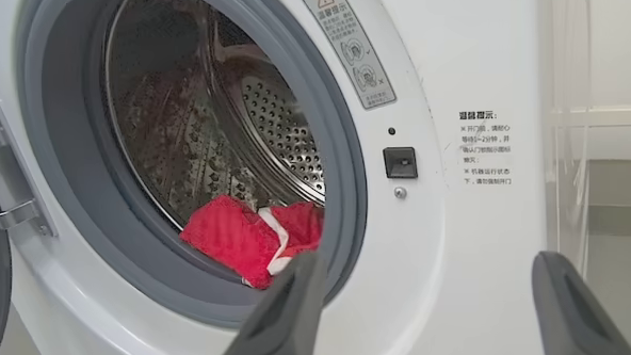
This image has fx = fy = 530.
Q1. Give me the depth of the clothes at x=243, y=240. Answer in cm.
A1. 51.8 centimetres.

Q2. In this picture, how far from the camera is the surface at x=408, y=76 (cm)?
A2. 30.2 centimetres.

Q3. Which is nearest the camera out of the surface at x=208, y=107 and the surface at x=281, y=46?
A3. The surface at x=281, y=46.

